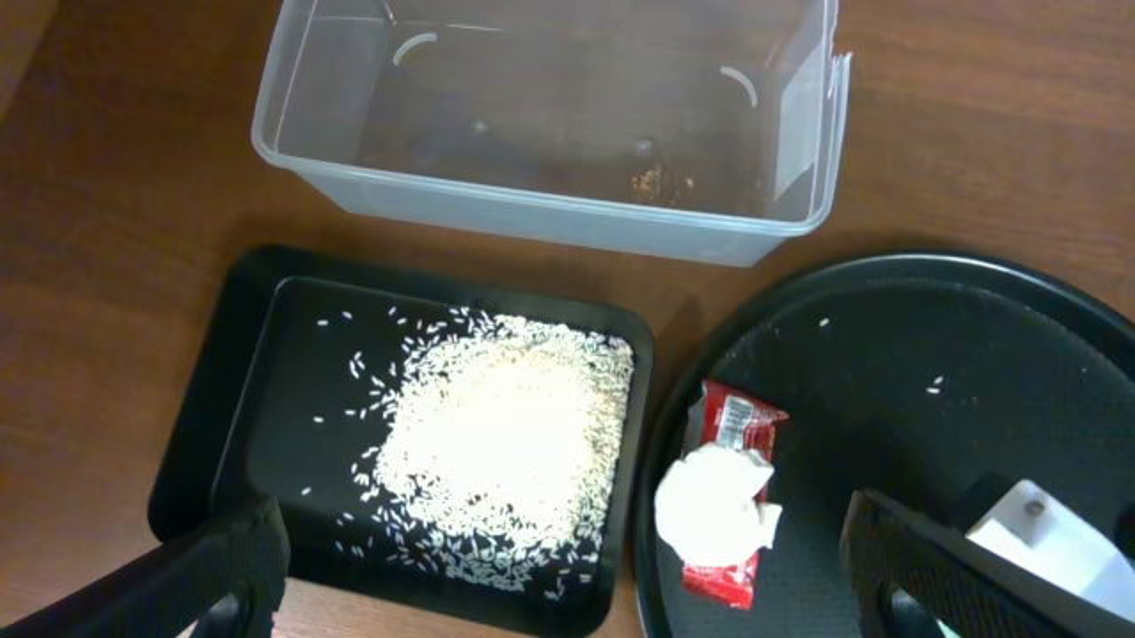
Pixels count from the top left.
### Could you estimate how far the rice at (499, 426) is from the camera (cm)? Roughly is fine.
Estimated at 37 cm.

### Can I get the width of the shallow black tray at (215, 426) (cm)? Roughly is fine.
My estimate is 27 cm.

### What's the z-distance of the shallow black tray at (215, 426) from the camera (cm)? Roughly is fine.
Close to 36 cm.

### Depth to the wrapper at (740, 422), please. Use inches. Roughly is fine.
Its depth is about 13 in.

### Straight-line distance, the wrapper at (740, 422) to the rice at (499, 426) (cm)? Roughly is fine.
~15 cm

